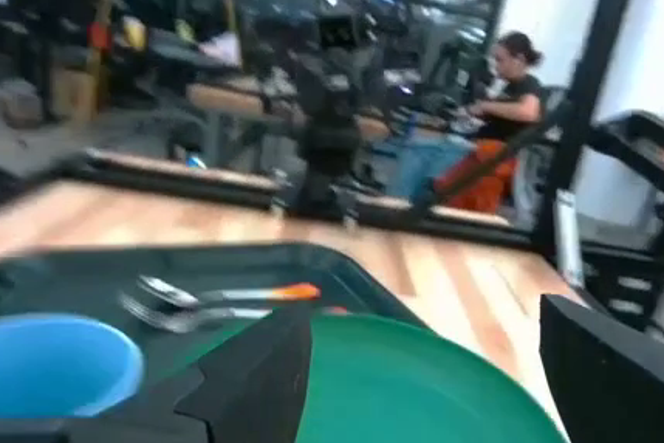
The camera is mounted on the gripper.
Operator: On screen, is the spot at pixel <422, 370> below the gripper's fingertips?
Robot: Yes.
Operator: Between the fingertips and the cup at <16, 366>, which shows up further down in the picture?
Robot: The cup at <16, 366> is further down in the picture.
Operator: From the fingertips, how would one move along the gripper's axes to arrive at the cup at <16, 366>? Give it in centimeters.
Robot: The end effector reaches the cup at <16, 366> with its fingertips after moving 17.4 cm to the left, 8.0 cm down and 9.4 cm forward.
